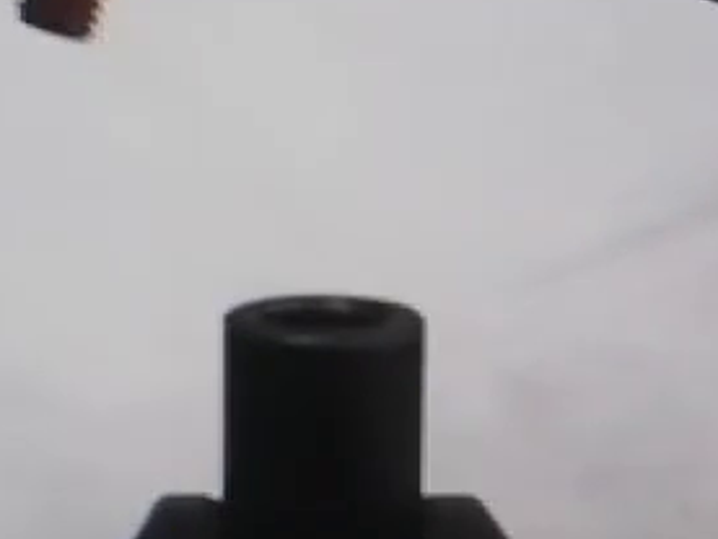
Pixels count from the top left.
**Quick one: depth of point (447, 221), in millimetres? Format: JSON**
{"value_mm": 483}

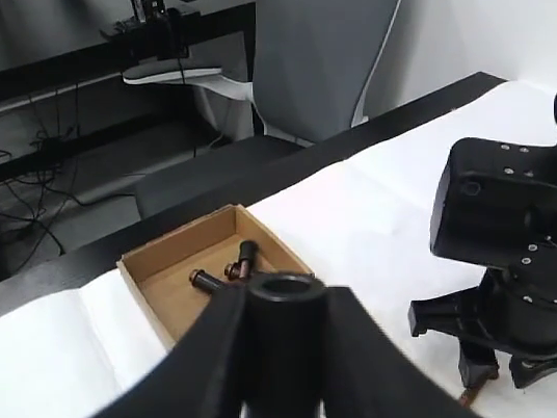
**Quick one: depth of point (95, 120), in millimetres? Format: JSON**
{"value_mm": 2348}

